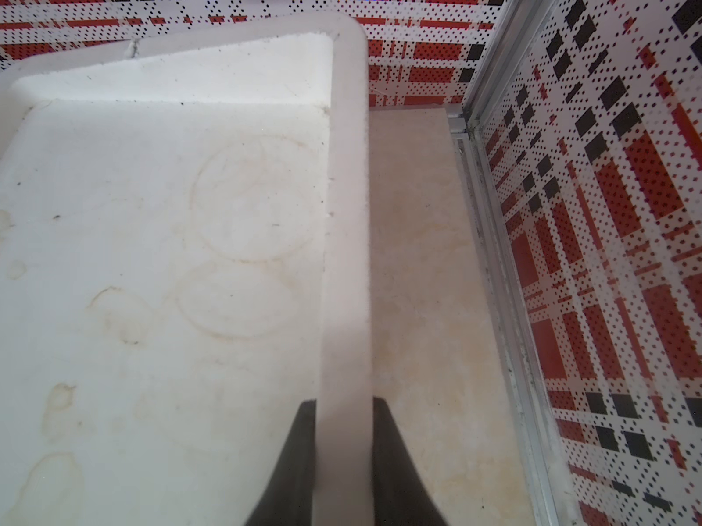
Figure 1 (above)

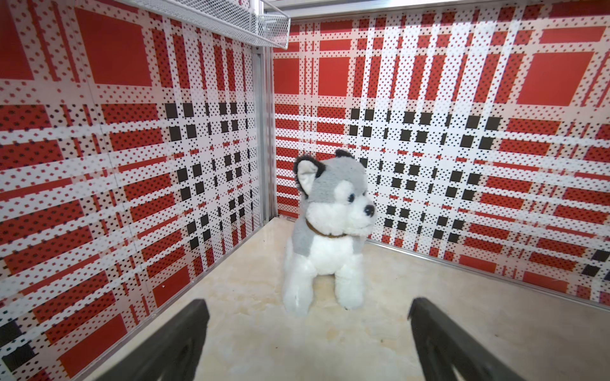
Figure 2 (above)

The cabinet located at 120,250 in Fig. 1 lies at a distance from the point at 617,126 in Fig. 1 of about 0.411m.
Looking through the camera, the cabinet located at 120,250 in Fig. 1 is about 0.125m away.
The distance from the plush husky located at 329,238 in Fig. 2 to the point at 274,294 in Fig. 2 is 0.140m.
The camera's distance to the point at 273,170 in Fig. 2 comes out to 0.592m.
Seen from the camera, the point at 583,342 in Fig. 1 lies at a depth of 0.352m.
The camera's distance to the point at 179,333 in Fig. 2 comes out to 0.075m.
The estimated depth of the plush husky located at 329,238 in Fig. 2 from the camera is 0.319m.
